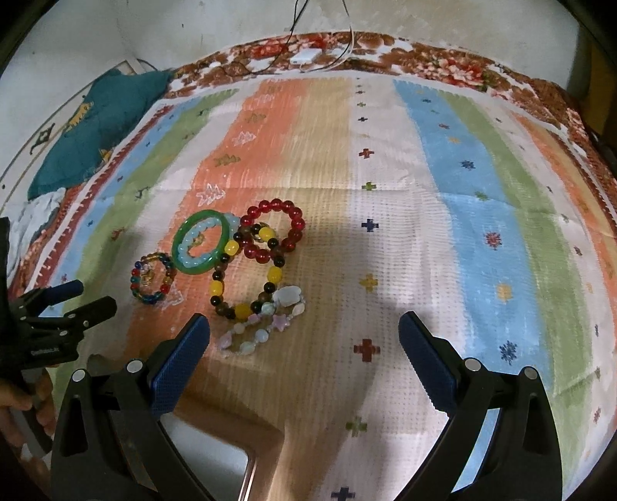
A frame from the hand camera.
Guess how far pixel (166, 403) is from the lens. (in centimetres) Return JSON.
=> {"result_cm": 5.9}
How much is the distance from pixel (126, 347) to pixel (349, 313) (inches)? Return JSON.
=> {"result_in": 8.8}
